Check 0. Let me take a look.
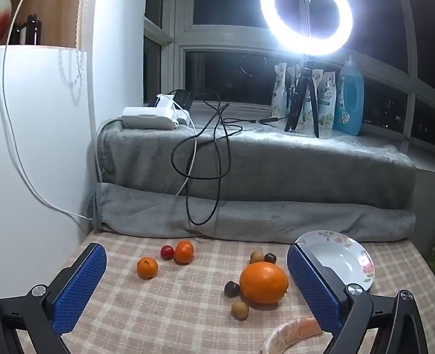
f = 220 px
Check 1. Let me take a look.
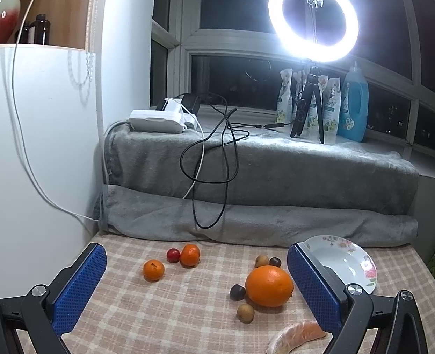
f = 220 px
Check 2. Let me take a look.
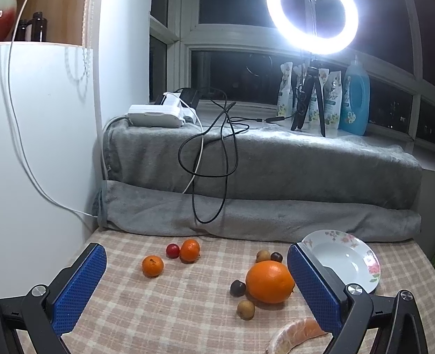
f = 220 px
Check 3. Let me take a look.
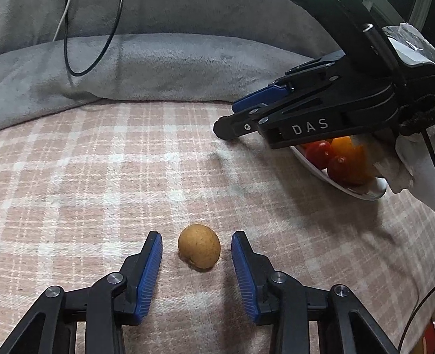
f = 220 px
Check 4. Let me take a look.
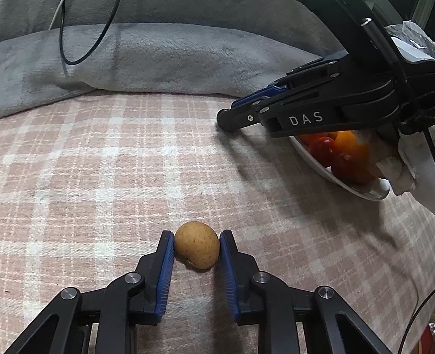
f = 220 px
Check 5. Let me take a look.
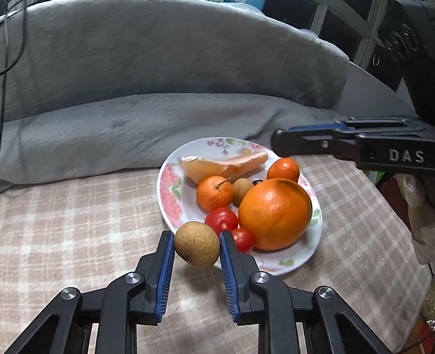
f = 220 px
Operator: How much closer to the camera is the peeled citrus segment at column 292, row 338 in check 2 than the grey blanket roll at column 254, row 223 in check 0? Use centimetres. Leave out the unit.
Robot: 21.3
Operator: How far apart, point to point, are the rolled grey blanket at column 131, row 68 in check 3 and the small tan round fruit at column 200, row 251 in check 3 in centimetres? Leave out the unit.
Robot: 18.7
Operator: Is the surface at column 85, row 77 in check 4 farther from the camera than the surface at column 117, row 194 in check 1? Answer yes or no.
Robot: No
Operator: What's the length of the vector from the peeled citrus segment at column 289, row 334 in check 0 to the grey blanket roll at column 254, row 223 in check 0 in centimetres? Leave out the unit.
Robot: 23.4
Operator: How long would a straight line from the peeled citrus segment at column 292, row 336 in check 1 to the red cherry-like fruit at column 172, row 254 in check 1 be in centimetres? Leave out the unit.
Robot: 24.6
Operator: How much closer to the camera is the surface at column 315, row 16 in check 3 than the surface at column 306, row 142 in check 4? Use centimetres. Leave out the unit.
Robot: 13.7
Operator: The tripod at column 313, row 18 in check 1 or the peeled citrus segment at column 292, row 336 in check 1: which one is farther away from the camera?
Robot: tripod
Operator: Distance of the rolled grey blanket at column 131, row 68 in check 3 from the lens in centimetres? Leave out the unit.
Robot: 18.9
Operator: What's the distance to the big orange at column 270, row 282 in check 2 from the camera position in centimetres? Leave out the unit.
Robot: 26.2
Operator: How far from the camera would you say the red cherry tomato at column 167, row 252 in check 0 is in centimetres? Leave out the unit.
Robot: 35.9
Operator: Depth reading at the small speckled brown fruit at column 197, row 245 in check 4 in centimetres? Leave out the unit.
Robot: 10.8
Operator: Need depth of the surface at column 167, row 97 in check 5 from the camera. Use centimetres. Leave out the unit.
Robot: 24.1
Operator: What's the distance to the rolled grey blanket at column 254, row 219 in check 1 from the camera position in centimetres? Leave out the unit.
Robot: 41.7
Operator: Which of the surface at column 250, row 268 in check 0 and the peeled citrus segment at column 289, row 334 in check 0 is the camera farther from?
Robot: surface at column 250, row 268 in check 0
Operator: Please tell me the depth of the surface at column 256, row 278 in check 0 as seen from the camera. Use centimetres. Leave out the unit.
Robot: 27.3
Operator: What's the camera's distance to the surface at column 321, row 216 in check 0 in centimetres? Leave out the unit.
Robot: 42.2
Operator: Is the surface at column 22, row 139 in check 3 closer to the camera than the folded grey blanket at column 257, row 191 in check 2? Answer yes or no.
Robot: Yes
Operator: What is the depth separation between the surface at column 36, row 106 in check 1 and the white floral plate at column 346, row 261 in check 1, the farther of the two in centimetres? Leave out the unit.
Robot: 12.6
